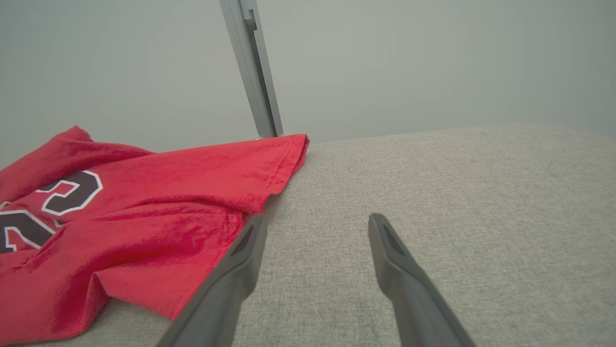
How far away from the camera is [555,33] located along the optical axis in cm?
48.3

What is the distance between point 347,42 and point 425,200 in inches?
16.81

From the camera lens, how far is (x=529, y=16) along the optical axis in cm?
47.3

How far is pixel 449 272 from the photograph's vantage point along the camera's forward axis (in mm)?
142

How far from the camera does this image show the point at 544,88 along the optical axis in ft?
1.77

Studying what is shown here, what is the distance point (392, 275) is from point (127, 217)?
16.8 cm

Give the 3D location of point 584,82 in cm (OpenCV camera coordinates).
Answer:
(60.0, -19.9, 52.5)

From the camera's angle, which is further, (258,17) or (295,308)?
(258,17)

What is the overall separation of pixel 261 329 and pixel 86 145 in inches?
7.65

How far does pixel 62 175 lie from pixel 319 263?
211 millimetres

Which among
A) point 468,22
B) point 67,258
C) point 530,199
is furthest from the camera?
point 468,22

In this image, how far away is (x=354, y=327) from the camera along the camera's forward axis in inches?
4.77

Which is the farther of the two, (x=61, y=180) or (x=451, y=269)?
(x=61, y=180)

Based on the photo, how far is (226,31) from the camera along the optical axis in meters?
0.52

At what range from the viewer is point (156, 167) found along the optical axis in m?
0.22

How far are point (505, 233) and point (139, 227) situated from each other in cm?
24.0

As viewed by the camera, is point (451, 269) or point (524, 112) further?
point (524, 112)

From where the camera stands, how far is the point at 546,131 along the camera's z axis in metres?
0.28

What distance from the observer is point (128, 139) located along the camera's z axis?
656mm

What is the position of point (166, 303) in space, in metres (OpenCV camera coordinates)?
(-0.078, 0.071, 0.132)

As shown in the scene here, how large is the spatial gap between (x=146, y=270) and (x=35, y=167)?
135 millimetres

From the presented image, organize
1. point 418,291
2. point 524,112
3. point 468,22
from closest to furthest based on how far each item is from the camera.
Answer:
point 418,291, point 468,22, point 524,112

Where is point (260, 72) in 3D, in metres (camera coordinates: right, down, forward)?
(-0.102, -0.219, 0.575)
